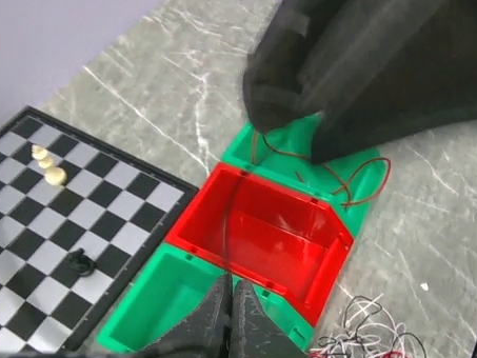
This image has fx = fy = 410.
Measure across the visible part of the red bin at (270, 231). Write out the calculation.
Physical size ≈ 17.9 cm
Edges: (198, 194), (337, 274)
Apparent size = √((337 - 198)² + (274 - 194)²) = 160 px
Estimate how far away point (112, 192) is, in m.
0.540
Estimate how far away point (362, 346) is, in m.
0.456
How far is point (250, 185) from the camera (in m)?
0.484
